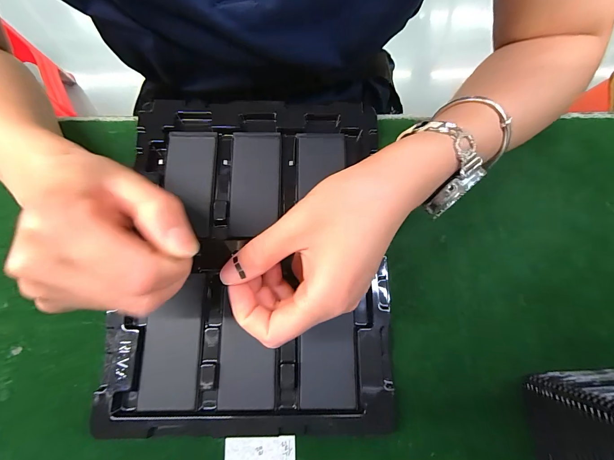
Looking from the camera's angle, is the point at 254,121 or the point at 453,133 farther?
the point at 254,121

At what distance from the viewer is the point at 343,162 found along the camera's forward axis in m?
0.277

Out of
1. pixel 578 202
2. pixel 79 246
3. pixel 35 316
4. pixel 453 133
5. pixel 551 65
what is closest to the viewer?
pixel 79 246

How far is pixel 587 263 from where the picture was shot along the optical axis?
0.848 feet

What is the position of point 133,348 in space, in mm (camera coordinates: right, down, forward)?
(-130, 89, 227)

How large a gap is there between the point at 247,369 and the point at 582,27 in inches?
14.13

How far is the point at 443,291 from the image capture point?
0.817 feet

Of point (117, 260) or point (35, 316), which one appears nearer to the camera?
point (117, 260)

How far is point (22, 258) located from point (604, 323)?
37.9cm

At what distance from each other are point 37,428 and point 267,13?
0.341 metres

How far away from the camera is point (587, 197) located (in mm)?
273

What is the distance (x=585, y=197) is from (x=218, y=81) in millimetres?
351

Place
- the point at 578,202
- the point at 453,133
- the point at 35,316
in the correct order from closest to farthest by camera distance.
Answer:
the point at 453,133 < the point at 35,316 < the point at 578,202

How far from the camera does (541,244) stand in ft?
0.864

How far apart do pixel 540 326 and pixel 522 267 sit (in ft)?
0.155

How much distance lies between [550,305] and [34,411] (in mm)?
410

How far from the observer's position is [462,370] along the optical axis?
23.3cm

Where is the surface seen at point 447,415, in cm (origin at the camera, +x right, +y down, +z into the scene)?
(10.6, 13.9, 22.7)

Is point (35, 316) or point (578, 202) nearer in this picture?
point (35, 316)

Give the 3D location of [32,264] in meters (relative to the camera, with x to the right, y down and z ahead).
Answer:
(-0.116, 0.015, 0.128)

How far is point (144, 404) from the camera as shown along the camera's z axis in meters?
0.223

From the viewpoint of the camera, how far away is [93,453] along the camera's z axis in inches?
8.50

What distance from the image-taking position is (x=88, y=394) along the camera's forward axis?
229mm
